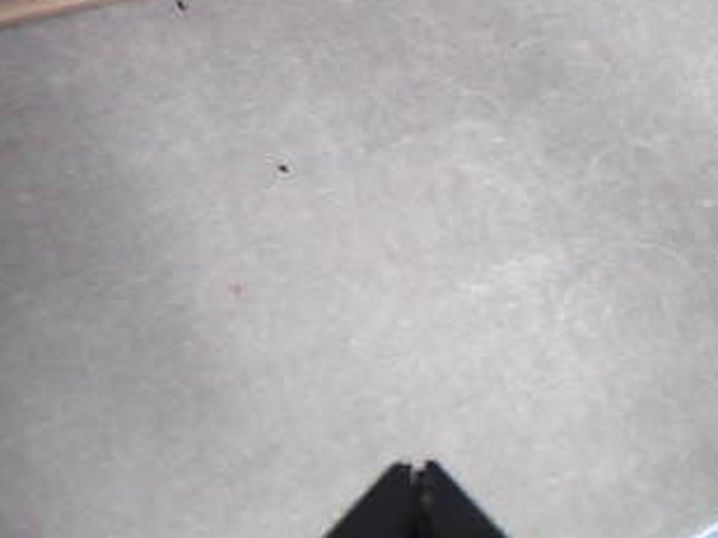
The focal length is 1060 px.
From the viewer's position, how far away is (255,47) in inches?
15.56

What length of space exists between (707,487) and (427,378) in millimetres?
113

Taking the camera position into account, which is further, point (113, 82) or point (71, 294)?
point (113, 82)

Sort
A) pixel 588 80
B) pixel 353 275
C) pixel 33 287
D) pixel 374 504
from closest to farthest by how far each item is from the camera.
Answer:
pixel 374 504 → pixel 33 287 → pixel 353 275 → pixel 588 80

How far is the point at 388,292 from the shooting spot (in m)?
0.377

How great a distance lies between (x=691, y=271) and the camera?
412 millimetres

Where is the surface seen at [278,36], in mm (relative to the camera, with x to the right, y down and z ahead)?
(-30, -87, 399)

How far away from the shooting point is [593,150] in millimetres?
418

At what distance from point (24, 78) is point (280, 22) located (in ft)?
0.310

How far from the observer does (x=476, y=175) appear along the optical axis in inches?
15.80

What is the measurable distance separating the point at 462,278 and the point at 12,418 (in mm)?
160

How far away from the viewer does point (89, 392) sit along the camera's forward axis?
34.1cm

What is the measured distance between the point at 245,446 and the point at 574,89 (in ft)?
0.643

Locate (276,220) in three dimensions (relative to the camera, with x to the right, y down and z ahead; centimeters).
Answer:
(-2.9, -1.7, 37.6)

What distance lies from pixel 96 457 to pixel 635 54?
0.267m

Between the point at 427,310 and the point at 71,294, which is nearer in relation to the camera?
the point at 71,294

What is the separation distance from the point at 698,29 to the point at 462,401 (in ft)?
0.662

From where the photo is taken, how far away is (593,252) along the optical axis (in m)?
0.404

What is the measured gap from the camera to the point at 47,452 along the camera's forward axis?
33.2 centimetres

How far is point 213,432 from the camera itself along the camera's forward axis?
347 mm

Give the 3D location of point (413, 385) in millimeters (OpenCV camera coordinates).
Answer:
(19, 41, 369)

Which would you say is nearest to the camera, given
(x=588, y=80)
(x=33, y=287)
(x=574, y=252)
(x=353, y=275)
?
(x=33, y=287)

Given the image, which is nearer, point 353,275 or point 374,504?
point 374,504
